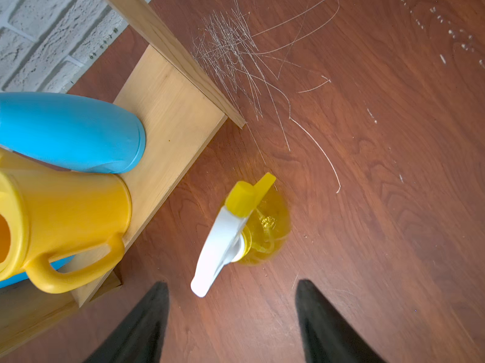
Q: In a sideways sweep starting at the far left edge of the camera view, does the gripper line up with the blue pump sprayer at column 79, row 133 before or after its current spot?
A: before
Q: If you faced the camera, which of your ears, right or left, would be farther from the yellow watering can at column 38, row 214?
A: left
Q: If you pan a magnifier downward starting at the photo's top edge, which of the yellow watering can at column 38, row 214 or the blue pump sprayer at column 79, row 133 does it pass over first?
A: the blue pump sprayer
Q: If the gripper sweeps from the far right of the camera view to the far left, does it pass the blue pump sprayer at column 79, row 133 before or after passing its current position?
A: after
